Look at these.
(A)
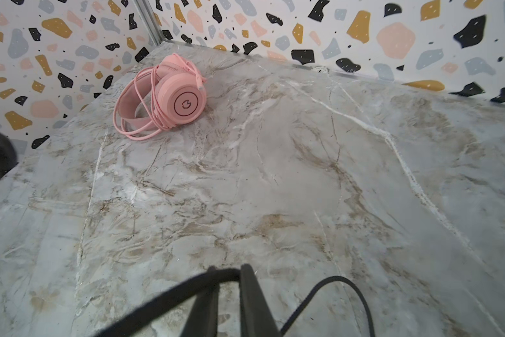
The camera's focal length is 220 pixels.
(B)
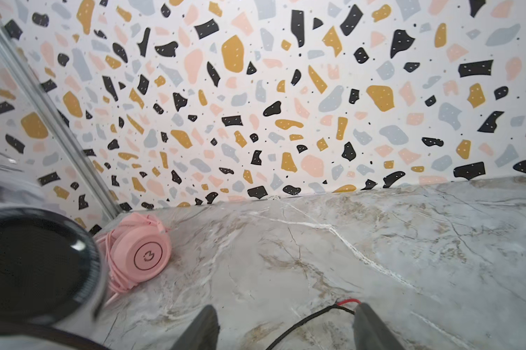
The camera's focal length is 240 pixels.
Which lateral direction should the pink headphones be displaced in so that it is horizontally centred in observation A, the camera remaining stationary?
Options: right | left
right
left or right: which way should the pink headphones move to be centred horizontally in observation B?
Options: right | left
right
